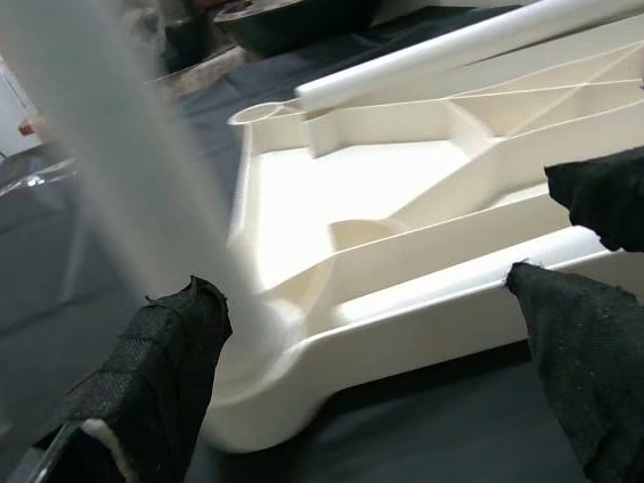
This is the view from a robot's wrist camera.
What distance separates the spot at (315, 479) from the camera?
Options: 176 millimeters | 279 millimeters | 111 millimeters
176 millimeters
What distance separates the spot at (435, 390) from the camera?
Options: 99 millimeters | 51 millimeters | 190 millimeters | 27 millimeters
190 millimeters
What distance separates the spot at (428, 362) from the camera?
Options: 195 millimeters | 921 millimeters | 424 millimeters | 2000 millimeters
195 millimeters
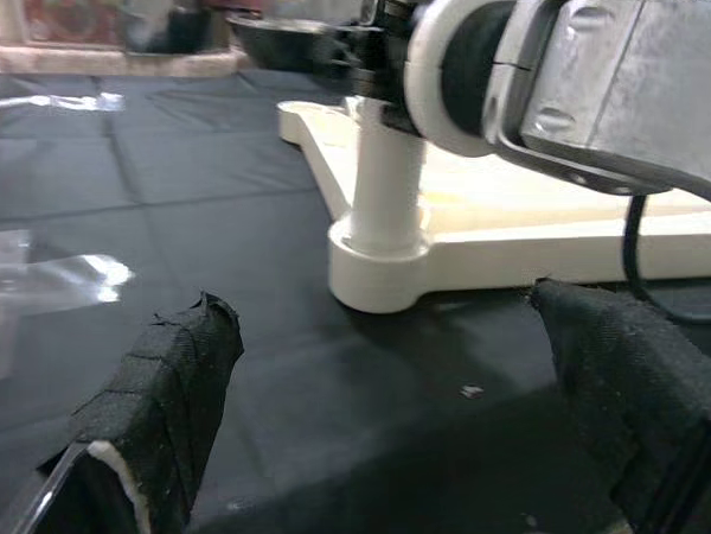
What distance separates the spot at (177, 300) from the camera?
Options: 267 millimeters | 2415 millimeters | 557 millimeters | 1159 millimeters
267 millimeters
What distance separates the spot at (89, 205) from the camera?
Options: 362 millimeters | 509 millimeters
362 millimeters
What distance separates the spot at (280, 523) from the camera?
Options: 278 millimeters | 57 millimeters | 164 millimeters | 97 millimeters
164 millimeters
